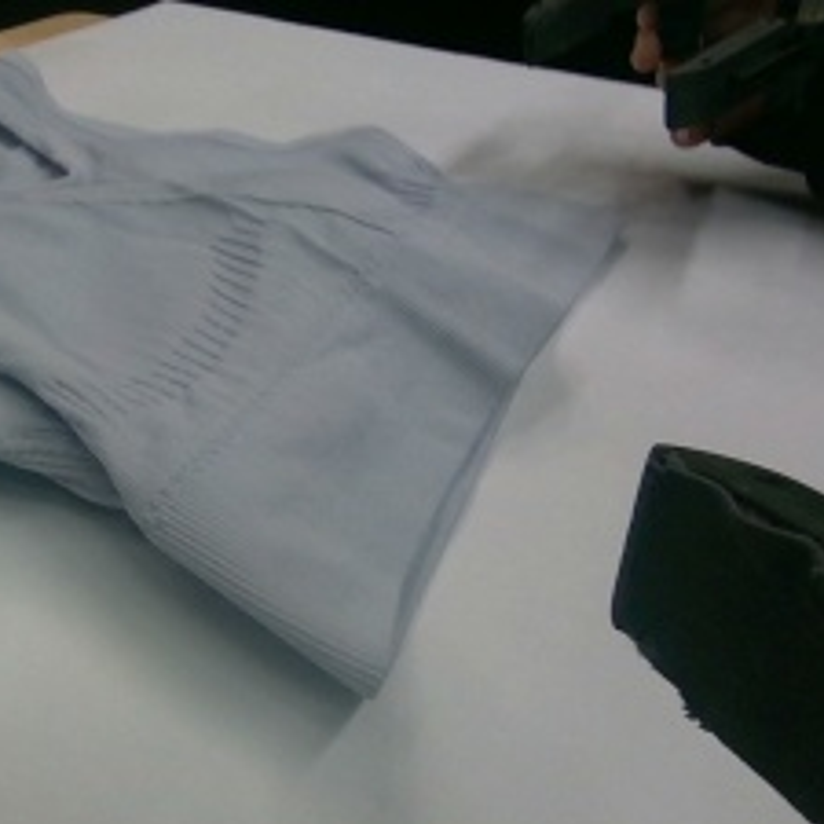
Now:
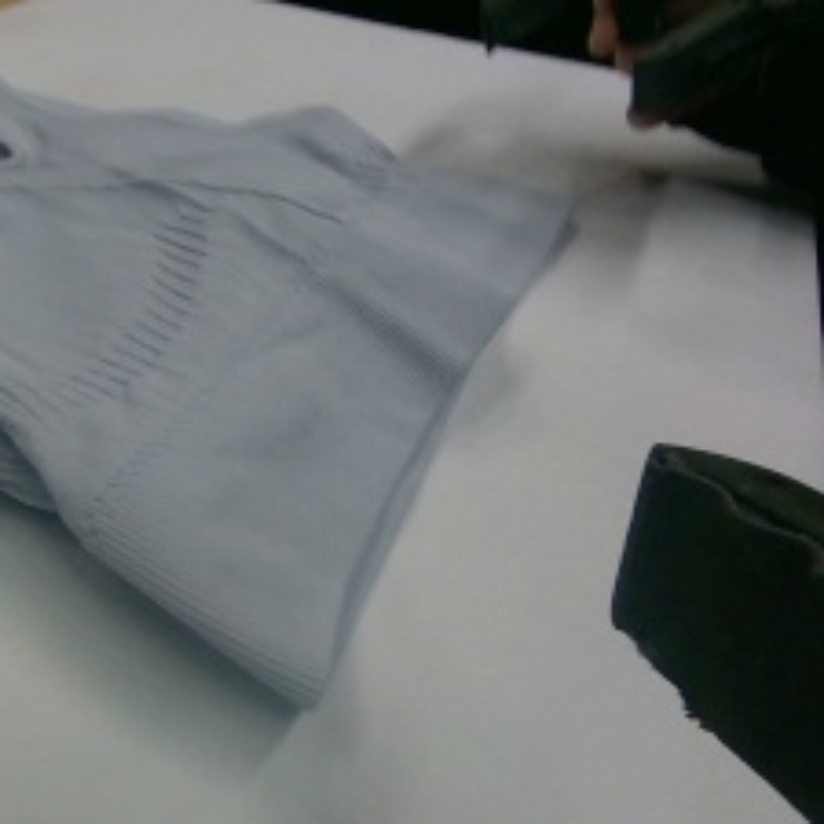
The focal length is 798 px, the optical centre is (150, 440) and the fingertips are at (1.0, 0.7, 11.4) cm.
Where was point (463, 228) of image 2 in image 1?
[511, 242]
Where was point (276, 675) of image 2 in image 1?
[338, 663]
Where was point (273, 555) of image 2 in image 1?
[332, 550]
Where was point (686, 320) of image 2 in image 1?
[738, 331]
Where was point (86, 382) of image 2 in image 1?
[147, 384]
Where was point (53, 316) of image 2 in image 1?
[114, 323]
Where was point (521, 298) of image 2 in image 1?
[573, 309]
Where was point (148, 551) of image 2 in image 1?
[212, 542]
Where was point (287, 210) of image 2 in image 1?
[340, 223]
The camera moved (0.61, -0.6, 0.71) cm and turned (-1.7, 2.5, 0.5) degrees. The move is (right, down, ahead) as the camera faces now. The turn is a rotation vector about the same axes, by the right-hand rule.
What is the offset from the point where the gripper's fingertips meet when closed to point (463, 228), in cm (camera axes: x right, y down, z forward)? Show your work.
Same point in image 1: (511, 242)
Lens distortion: small
Corrected for the turn = (511, 242) rotated by (1.7, -2.5, -0.5) degrees = (471, 218)
Shift in y = 218 - 228 = -10 px
Pixels from centre = 218 - 440 = -222 px
Depth = (focal length · move down - pixels from centre · move ahead) / shift = (798 · (-0.6) - (-222) · 0.71) / (-10) = (-478.8 - (-157.62)) / (-10) = -321.18 / (-10) = 32.1 cm
Right of the camera = (x - centre x) · depth / focal length = (463 - 150) · 32.1 / 798 = 12.6 cm
Down from the camera = (y - centre y) · depth / focal length = (228 - 440) · 32.1 / 798 = -8.5 cm
Offset = (right, down, depth) - fingertips = (12.6, -8.5, 32.1) - (1.0, 0.7, 11.4) = (11.6, -9.2, 20.7) cm
Between the fingers? no
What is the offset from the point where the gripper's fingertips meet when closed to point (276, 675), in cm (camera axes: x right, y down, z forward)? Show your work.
Same point in image 1: (338, 663)
Lens distortion: small
Corrected for the turn = (338, 663) rotated by (1.7, -2.5, -0.5) degrees = (302, 634)
Shift in y = 634 - 675 = -41 px
Pixels from centre = 634 - 440 = 194 px
Depth = (focal length · move down - pixels from centre · move ahead) / shift = (798 · (-0.6) - 194 · 0.71) / (-41) = (-478.8 - 137.74) / (-41) = -616.54 / (-41) = 15.0 cm
Right of the camera = (x - centre x) · depth / focal length = (276 - 150) · 15.0 / 798 = 2.4 cm
Down from the camera = (y - centre y) · depth / focal length = (675 - 440) · 15.0 / 798 = 4.4 cm
Offset = (right, down, depth) - fingertips = (2.4, 4.4, 15.0) - (1.0, 0.7, 11.4) = (1.4, 3.7, 3.6) cm
Between the fingers? no
